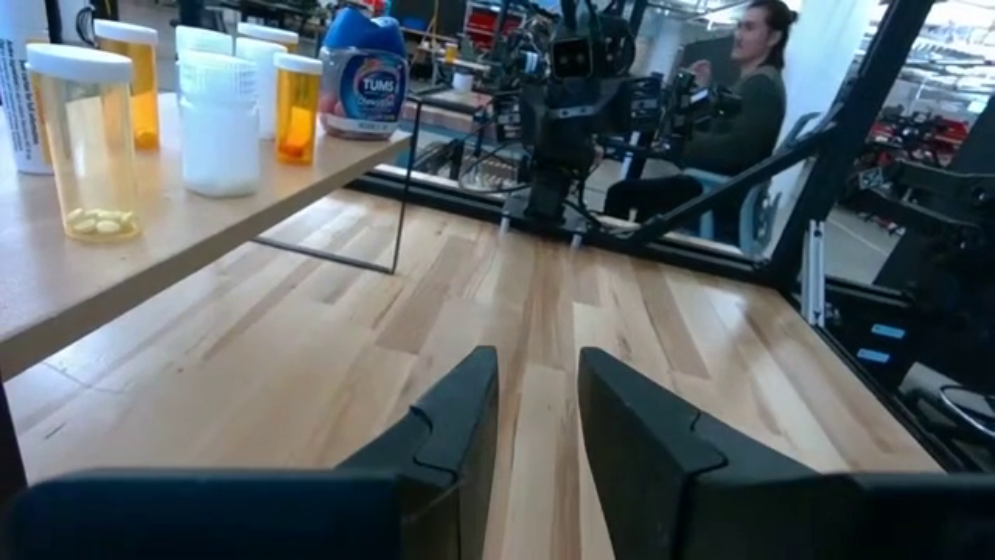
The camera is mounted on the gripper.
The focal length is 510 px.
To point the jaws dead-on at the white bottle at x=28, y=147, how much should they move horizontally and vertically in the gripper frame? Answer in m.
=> Left 0.209 m, up 0.038 m.
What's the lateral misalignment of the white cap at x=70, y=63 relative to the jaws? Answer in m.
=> Left 0.139 m.
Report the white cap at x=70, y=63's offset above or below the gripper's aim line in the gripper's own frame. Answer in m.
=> Up 0.067 m.
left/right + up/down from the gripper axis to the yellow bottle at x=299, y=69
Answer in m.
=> Left 0.124 m, up 0.073 m.
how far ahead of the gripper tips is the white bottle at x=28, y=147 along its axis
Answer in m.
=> Approximately 0.120 m.
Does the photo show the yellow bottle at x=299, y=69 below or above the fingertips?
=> Above.
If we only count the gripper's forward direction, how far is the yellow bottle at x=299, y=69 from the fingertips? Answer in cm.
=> Approximately 20.9 cm.
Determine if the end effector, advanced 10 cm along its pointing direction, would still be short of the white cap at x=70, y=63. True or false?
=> False.
